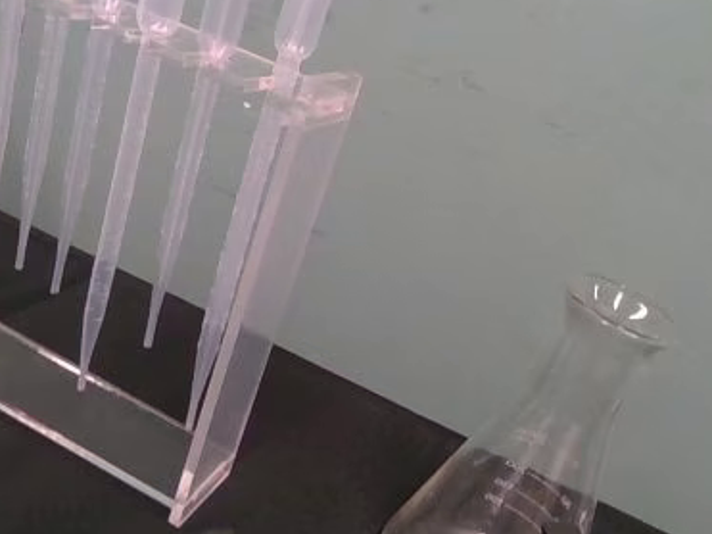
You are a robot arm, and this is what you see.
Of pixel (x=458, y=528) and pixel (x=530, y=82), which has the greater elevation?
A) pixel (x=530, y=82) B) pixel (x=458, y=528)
A)
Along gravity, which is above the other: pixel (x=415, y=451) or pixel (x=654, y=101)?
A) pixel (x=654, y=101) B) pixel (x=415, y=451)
A)
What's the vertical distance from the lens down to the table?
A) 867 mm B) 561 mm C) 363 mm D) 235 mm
D)
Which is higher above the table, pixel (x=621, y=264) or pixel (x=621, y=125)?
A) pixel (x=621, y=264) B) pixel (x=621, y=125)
B)
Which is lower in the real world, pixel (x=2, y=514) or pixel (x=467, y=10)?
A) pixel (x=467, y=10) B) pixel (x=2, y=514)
B)
